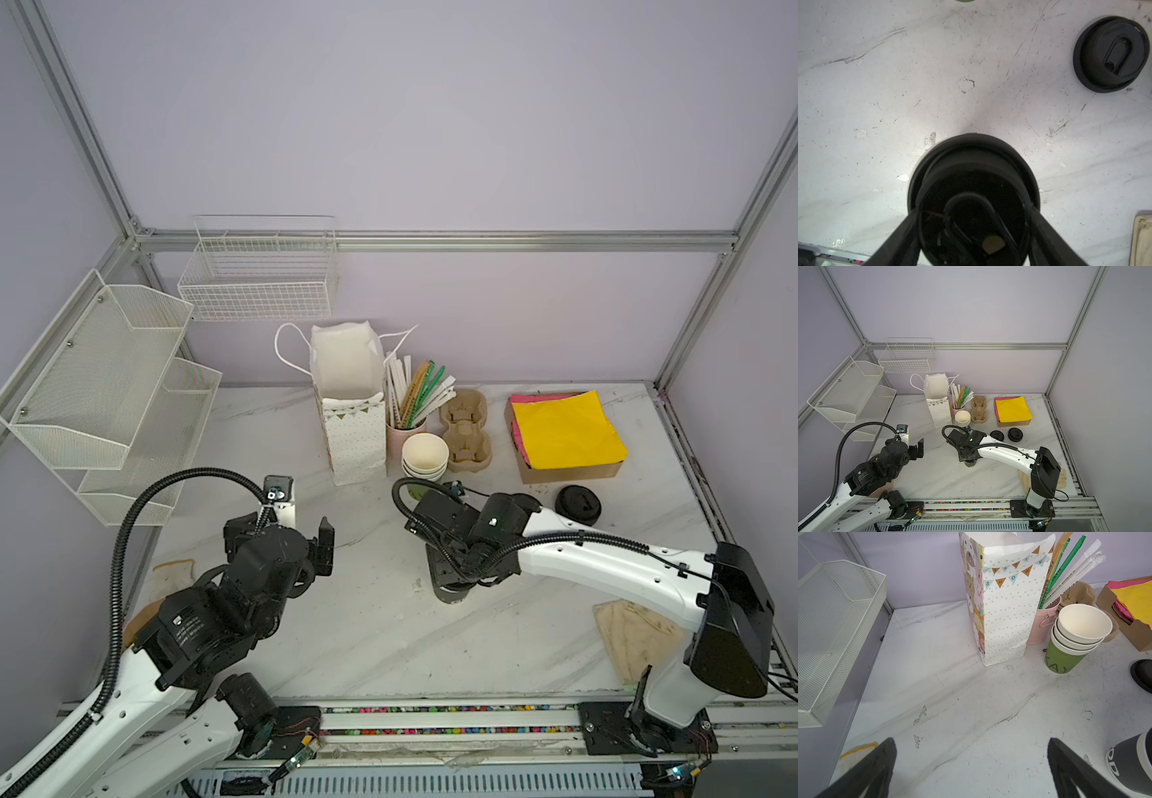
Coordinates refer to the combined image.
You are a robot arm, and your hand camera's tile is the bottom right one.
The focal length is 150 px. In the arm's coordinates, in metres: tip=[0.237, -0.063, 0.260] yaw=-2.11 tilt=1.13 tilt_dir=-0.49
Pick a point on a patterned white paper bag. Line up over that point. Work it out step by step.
Patterned white paper bag: at (1006, 609)
Spot straight below the gripper: (986, 774)
Offset right in the image: about 0.061 m
Offset up in the image: about 0.233 m
Image right, in the arm's axes = (cos(yaw), sin(yaw)) = (cos(-2.11), sin(-2.11)) = (-0.513, -0.858)
Image up, in the arm's axes = (-sin(yaw), cos(yaw)) = (0.858, -0.513)
Move = offset right * image right + offset up * image up = 0.061 * (-0.513, -0.858) + 0.233 * (0.858, -0.513) = (0.169, -0.172) m
Goal = tip + move = (0.237, -0.063) + (0.169, -0.172) = (0.406, -0.235) m
Distance to move = sqrt(0.169^2 + (-0.172)^2) = 0.241 m
Lined up before moving (within 0.02 m)? 0.241 >= 0.02, so no
